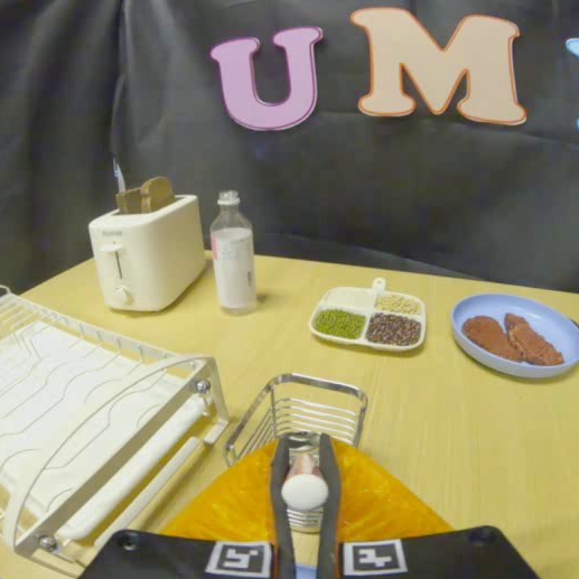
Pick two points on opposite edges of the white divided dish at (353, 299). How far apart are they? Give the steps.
Real size: about 15.4 cm
Opposite edges: (317, 304), (425, 320)
Apparent size = sqrt((425 - 317)^2 + (320 - 304)^2) = 109 px
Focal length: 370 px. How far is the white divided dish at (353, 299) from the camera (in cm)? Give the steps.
Distance from the camera = focal length * real size / apparent size = 370 * 15.4 / 109 = 52.3 cm
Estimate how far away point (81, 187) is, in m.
0.857
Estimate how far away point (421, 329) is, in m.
0.454
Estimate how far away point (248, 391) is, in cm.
38.2
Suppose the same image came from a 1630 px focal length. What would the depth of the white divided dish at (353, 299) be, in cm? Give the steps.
Distance from the camera = focal length * real size / apparent size = 1630 * 15.4 / 109 = 230.3 cm
